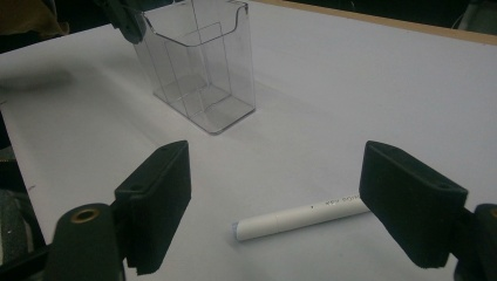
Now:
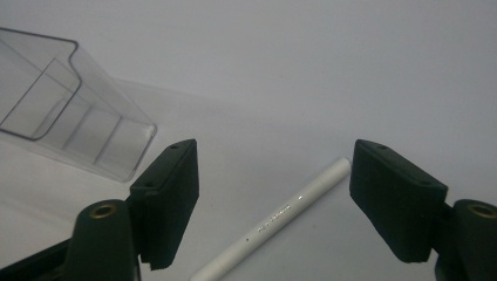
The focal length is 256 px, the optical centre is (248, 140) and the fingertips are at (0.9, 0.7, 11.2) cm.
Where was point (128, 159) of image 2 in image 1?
[221, 121]
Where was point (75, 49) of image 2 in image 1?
[242, 7]
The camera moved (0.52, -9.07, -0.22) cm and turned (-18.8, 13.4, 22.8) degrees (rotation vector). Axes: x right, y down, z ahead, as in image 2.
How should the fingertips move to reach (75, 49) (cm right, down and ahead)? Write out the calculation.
In image 1: (242, 7)
Lens distortion: small
Without the rotation = (242, 7) rotated by (18.8, -13.4, -22.8) degrees = (79, -108)
Parallax in y = -108 - 49 = -157 px
Pixels from centre = -108 - 140 = -248 px
Depth = (focal length * move down - pixels from centre * move ahead) / parallax = (256 * (-9.07) - (-248) * (-0.22)) / (-157) = (-2321.92 - 54.56) / (-157) = -2376.48 / (-157) = 15.1 cm
Right of the camera = (x - centre x) * depth / focal length = (75 - 248) * 15.1 / 256 = -10.2 cm
Down from the camera = (y - centre y) * depth / focal length = (49 - 140) * 15.1 / 256 = -5.4 cm
From the fingertips = (right, down, depth) - fingertips = (-10.2, -5.4, 15.1) - (0.9, 0.7, 11.2) = (-11.1, -6.1, 3.9) cm
Is that point where the fingertips would close? no
